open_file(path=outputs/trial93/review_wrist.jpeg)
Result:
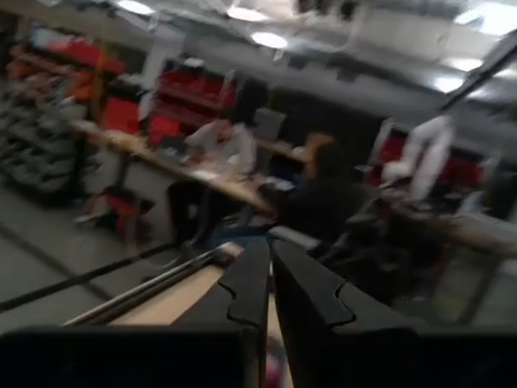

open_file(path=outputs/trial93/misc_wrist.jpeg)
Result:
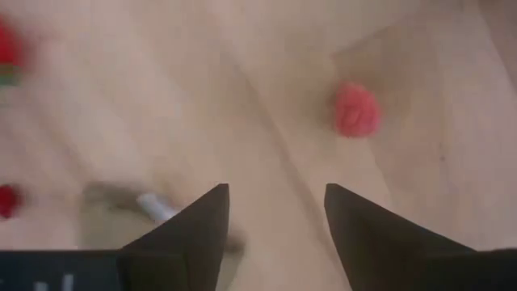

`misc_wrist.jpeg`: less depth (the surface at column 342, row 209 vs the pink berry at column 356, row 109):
the surface at column 342, row 209
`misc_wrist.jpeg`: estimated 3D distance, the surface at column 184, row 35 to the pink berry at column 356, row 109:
0.10 m
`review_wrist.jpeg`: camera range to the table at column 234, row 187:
2.29 m
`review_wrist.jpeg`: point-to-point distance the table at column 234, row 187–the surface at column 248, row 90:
3.39 m
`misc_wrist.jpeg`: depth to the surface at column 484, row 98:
0.14 m
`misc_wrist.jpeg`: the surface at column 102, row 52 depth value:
0.15 m
